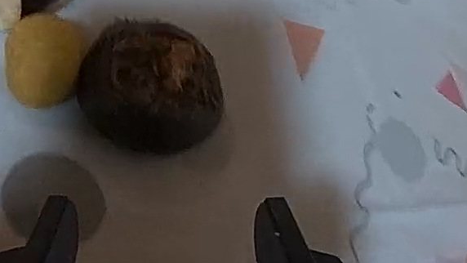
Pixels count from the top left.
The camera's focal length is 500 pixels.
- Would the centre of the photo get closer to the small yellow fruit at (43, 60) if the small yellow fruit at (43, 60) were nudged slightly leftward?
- No
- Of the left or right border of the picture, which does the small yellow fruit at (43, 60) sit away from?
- Right
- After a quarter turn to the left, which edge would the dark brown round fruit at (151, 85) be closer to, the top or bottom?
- Bottom
